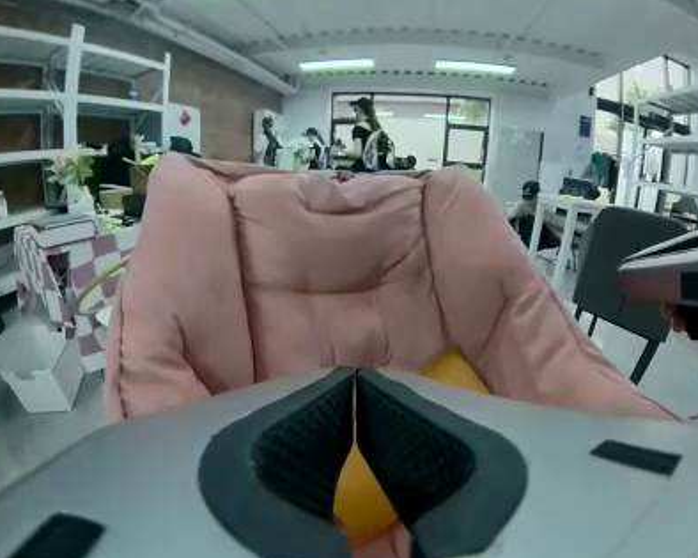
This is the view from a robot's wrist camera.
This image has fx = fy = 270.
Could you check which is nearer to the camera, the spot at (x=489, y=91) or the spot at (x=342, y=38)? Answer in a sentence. The spot at (x=342, y=38) is closest.
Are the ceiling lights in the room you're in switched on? Yes, they are on.
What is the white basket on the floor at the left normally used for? It is normally used for holding or storing things.
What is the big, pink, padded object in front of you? A cushioned armchair.
